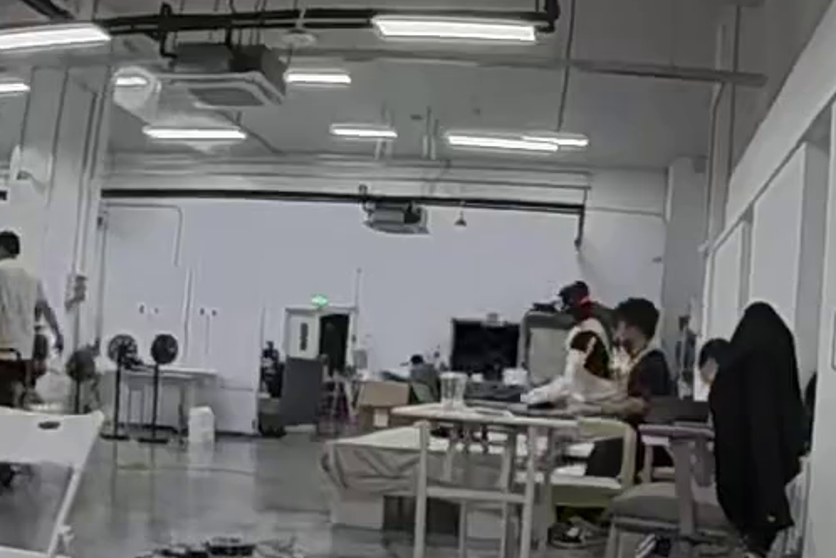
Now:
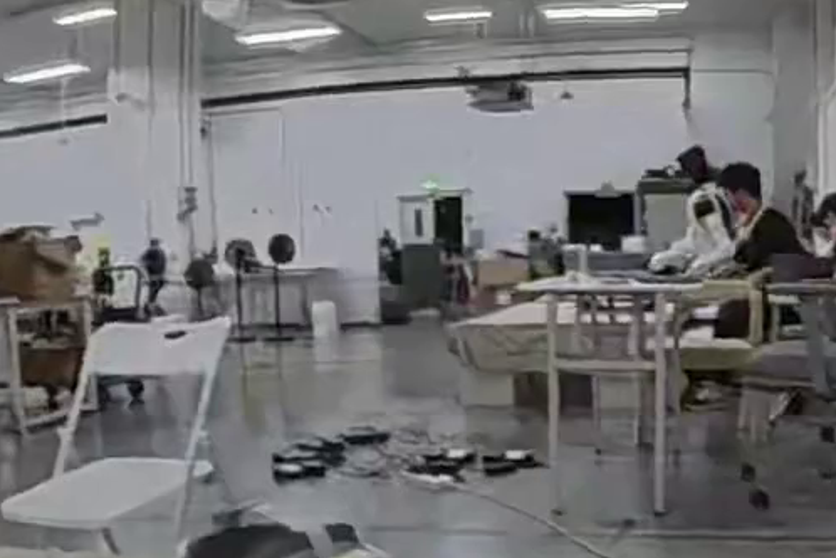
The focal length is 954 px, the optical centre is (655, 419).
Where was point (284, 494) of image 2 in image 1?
out of view
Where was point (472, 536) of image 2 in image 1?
out of view
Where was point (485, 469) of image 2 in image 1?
out of view
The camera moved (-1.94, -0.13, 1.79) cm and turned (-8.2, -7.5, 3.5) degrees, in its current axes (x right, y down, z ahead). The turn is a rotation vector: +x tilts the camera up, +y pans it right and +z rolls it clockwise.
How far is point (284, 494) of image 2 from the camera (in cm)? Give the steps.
In image 1: out of view, so can't triangulate
Estimated depth ≈ 333.0 cm
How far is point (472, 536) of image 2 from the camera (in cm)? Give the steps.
In image 1: out of view, so can't triangulate
Estimated depth ≈ 287.9 cm
